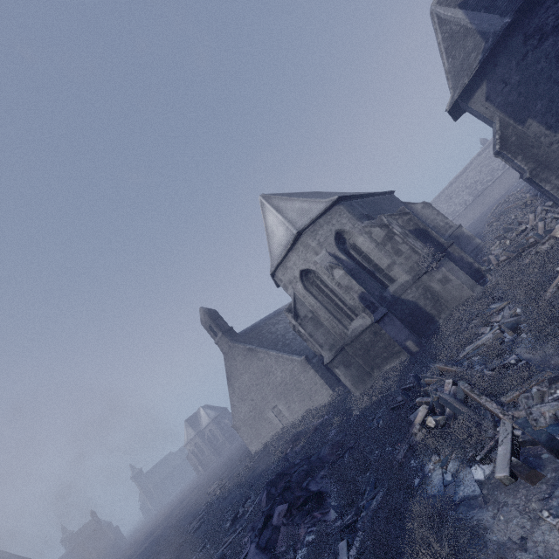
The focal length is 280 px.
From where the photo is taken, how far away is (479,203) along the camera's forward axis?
54312 millimetres

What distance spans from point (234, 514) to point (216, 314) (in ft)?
51.8

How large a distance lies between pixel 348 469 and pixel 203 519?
16.8 metres

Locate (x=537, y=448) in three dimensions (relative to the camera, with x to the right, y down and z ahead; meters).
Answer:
(3.78, 2.47, 4.09)

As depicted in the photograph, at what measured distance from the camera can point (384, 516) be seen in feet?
16.5

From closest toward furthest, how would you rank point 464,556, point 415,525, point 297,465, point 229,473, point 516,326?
point 464,556 → point 415,525 → point 516,326 → point 297,465 → point 229,473

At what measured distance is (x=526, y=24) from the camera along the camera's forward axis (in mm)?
10867

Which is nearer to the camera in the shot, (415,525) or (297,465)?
(415,525)

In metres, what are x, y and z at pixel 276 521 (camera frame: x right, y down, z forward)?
(-0.09, 6.80, 7.84)

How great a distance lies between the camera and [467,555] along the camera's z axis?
11.5 feet

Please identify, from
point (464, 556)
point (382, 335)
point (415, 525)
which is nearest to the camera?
point (464, 556)

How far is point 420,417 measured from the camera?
638 centimetres

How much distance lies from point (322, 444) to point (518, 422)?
27.6ft

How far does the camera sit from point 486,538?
11.6ft

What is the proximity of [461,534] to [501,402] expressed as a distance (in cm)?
247

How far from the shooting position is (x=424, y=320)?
12.0 meters

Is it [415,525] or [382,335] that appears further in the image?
[382,335]

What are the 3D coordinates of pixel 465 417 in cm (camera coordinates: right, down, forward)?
(359, 265, 538)

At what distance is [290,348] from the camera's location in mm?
22203

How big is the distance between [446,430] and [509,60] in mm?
15194

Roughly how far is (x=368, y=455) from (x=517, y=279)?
23.6ft

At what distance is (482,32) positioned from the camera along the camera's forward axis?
473 inches

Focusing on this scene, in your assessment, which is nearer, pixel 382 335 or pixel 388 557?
pixel 388 557
